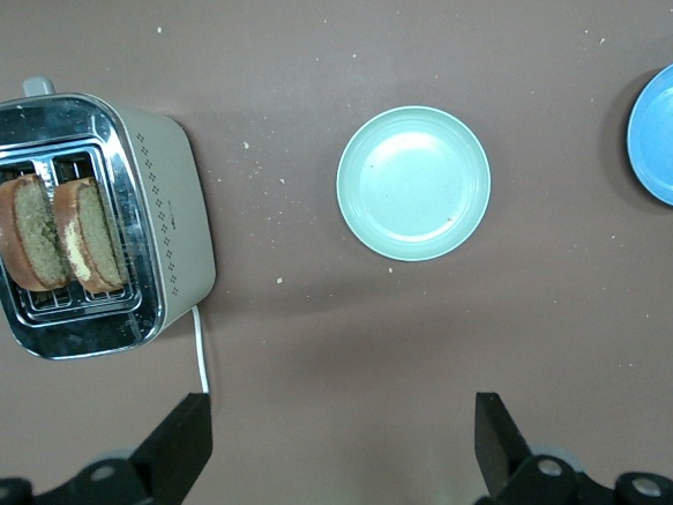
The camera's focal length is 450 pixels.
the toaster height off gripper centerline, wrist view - 4.6 cm up
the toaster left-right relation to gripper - left
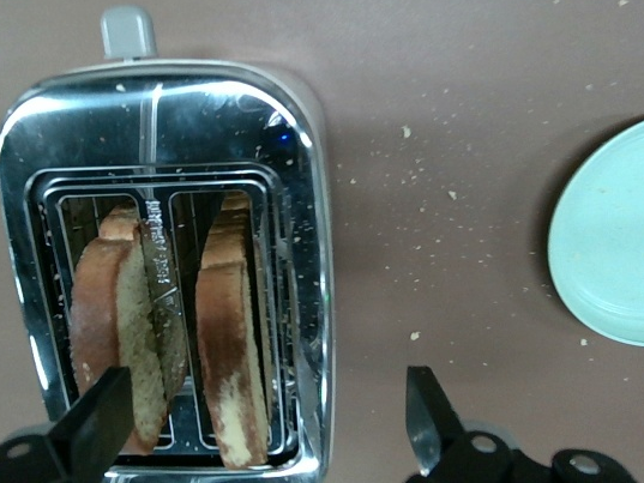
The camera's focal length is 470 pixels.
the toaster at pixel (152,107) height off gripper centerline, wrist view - 9.8 cm up
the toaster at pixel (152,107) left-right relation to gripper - left
